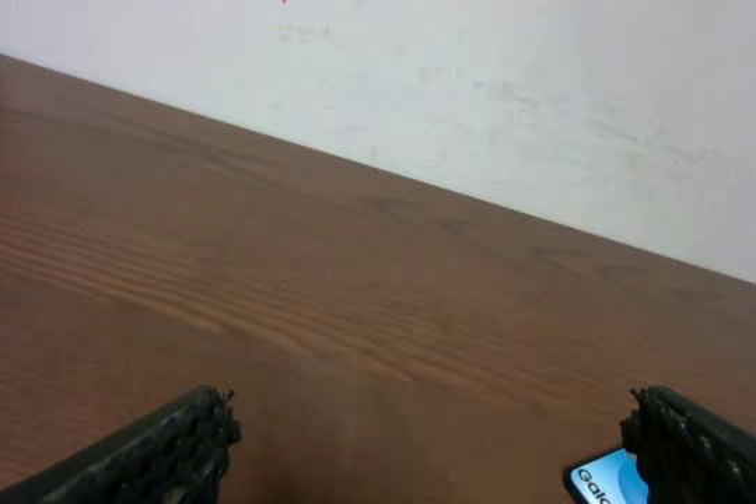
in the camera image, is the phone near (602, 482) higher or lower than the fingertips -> Lower.
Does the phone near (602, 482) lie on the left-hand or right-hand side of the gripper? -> Right.
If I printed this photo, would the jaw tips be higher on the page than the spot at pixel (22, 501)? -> Yes.
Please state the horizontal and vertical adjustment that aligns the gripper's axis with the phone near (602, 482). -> Right: 4.4 inches, down: 7.3 inches.
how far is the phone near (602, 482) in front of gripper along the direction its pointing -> 4.9 inches.
